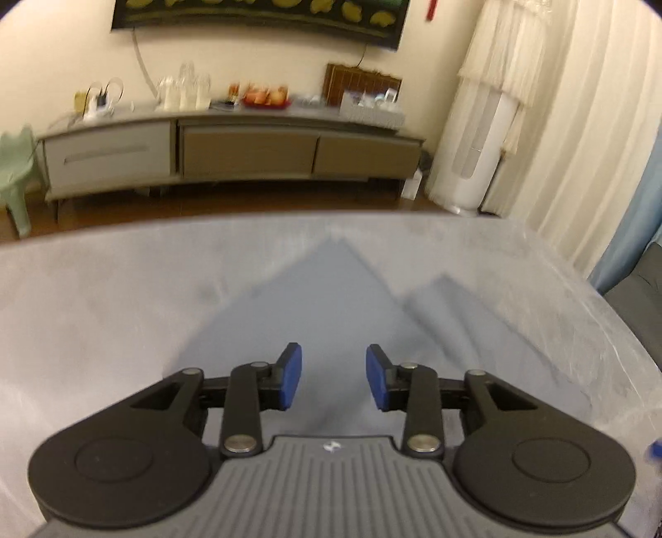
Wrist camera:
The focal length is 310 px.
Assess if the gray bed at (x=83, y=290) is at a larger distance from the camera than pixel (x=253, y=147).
No.
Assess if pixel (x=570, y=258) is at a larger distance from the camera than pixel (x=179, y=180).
Yes.
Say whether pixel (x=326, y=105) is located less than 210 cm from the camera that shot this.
Yes.
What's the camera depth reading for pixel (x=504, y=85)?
About 120.7 cm.
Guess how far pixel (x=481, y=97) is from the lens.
About 133.3 cm.
